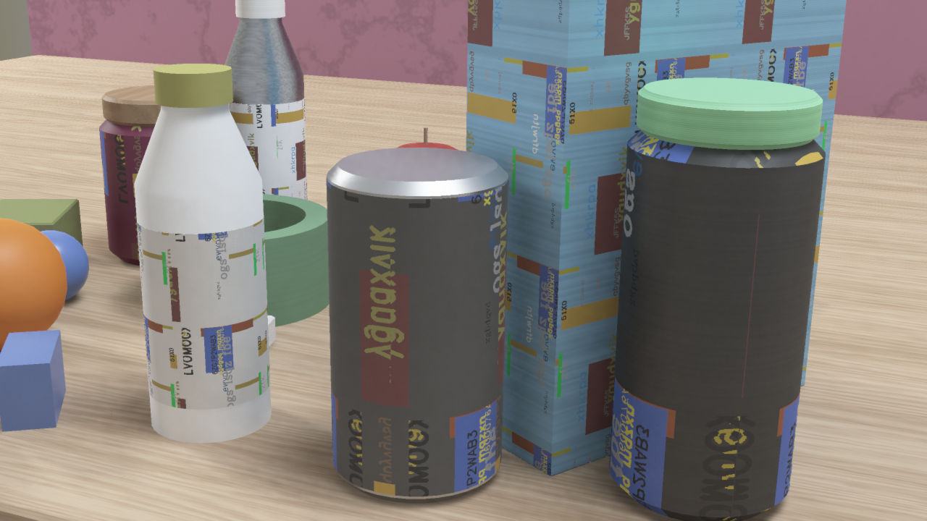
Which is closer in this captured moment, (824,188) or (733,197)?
(733,197)

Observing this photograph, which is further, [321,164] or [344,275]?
[321,164]

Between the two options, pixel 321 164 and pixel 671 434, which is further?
pixel 321 164

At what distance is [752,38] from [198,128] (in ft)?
0.720

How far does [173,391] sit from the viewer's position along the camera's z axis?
46.7cm

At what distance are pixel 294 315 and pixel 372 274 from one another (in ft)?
0.713

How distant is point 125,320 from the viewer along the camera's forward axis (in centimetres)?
60.8

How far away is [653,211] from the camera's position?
0.389 meters

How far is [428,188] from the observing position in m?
0.390

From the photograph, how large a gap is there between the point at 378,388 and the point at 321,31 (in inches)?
43.91

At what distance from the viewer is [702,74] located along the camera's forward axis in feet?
1.452

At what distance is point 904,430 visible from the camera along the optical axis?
492 millimetres

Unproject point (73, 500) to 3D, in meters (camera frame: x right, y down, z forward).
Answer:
(-0.144, 0.089, 0.426)

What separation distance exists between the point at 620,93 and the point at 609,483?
0.487 feet

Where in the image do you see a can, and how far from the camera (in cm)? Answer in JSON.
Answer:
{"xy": [417, 320], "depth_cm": 40.1}

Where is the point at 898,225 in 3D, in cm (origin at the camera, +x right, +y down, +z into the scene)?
(30.7, -2.5, 81.4)

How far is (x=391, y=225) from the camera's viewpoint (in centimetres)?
39.2

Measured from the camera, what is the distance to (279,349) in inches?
22.54

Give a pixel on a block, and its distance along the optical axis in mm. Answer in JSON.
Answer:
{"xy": [31, 380], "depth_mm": 476}
